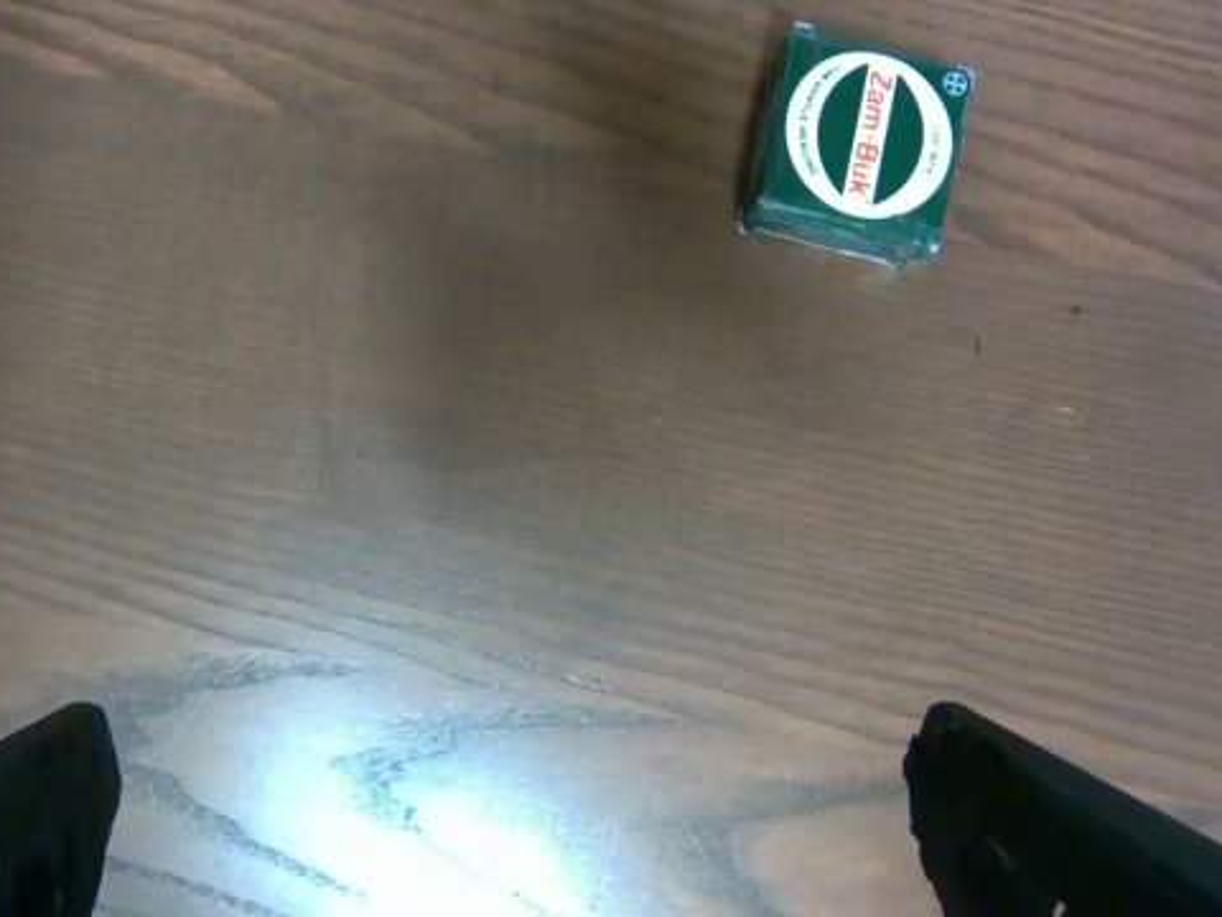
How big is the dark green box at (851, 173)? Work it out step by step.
Real span ≈ 6.4 cm
Opposite edges: (834, 249), (880, 53)
Span in pixels = √((880 - 834)² + (249 - 53)²) = 201 px
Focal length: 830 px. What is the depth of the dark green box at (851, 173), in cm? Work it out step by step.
Depth = focal length · real span / span in pixels = 830 · 6.4 / 201 = 26.4 cm
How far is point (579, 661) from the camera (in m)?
0.279
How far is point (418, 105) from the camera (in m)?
0.290
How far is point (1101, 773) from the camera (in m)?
0.280
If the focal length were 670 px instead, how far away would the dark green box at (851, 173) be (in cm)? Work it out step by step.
Depth = focal length · real span / span in pixels = 670 · 6.4 / 201 = 21.3 cm
